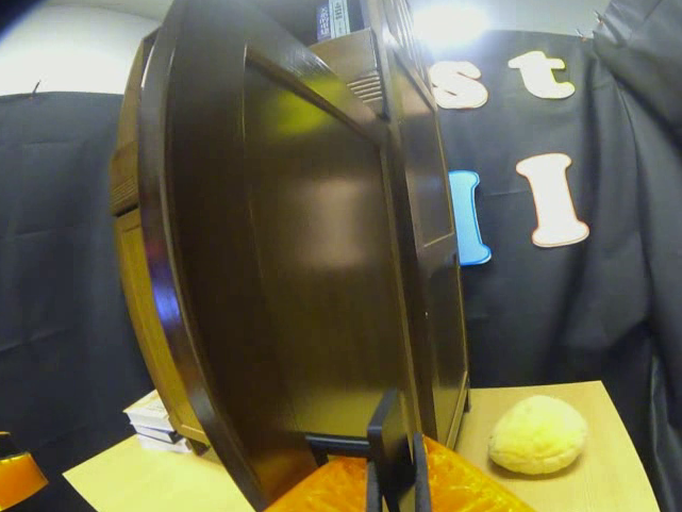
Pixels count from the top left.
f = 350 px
<question>I'd like the distance from the camera to the spot at pixel column 137, row 318. (Unit: inches) Just the number.</question>
<answer>23.3</answer>
<question>which is nearer, the spot at pixel column 149, row 342 or the table at pixel column 610, row 483</question>
<answer>table at pixel column 610, row 483</answer>
<question>how far away is the yellow fluffy ball at pixel column 537, row 435 from the camera in this shot
(Unit: inches) Just the number.</question>
<answer>15.6</answer>
<question>Is the spot at pixel column 517, row 192 more distant from the camera than 20 in? Return a boolean.</question>
<answer>True</answer>
<question>Depth reading at the spot at pixel column 214, row 350? (Unit: inches) Just the number.</question>
<answer>3.7</answer>
<question>Need depth of the spot at pixel column 400, row 127 from the camera. (Unit: inches) Just the number.</question>
<answer>13.2</answer>
<question>Along the viewing direction, how far away is the spot at pixel column 411, row 101? (Unit: inches) Just the number.</question>
<answer>15.5</answer>
